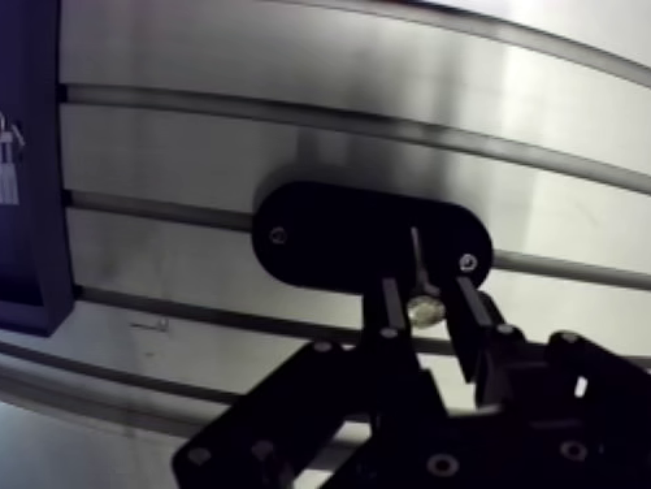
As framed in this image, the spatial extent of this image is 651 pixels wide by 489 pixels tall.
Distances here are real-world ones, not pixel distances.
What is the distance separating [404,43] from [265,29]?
2.18 inches

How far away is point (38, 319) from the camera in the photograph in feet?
0.676

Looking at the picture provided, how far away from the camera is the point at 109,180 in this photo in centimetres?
21.0

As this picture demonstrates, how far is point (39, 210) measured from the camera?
192 millimetres

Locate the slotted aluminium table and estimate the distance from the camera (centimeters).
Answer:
(439, 109), 19.4 centimeters

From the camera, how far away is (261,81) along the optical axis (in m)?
0.192

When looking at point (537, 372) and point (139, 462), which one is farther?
point (139, 462)

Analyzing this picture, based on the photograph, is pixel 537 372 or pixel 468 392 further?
pixel 468 392

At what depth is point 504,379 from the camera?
0.362ft

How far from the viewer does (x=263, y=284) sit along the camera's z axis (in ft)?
0.744

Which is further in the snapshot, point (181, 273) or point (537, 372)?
point (181, 273)

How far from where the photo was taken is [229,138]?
0.202 metres

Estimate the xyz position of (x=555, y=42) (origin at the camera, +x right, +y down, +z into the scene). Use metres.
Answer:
(0.099, -0.088, 0.187)

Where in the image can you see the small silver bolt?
[416,258]

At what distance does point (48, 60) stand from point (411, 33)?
15.2cm

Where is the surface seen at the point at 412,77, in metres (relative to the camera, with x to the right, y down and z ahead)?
(0.035, -0.067, 0.190)

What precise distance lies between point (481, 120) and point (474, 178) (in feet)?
0.084

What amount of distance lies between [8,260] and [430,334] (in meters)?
0.218

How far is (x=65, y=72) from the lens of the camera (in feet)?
0.625

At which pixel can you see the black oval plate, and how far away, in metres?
(329, 234), 0.206 metres
